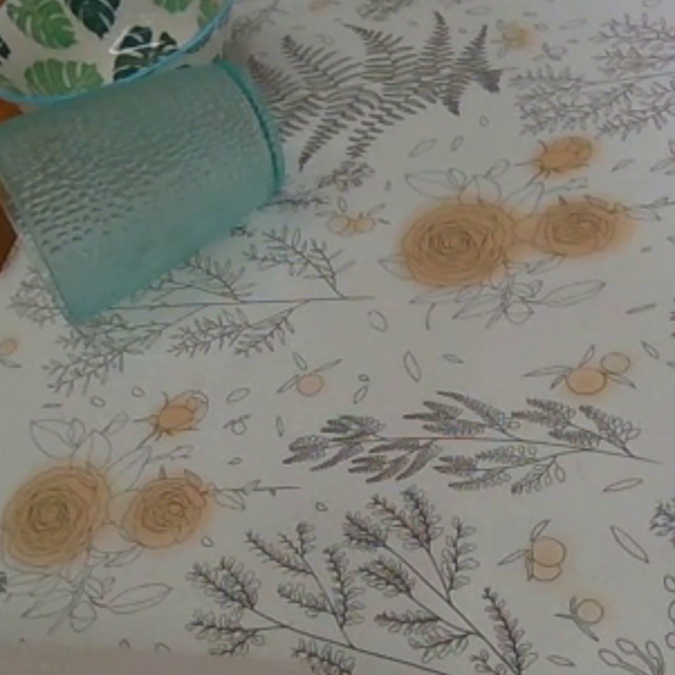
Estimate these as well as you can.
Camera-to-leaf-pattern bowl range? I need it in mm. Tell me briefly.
The depth is 418mm.
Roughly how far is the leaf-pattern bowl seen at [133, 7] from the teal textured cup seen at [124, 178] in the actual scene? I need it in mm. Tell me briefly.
Somewhere around 170mm.
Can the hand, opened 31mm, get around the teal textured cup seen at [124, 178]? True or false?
false
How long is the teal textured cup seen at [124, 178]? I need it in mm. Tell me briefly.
I'd guess 98mm.
